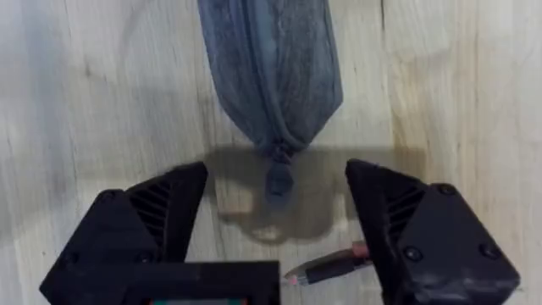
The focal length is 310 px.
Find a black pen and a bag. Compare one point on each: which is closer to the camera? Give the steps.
Black pen: at (343, 262), depth ≈ 22.3 cm
Bag: at (269, 41), depth ≈ 12.9 cm
Depths: 12.9 < 22.3
Closer to the camera: bag
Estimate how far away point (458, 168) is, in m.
0.224
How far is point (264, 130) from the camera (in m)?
0.163
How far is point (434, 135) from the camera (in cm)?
22.3
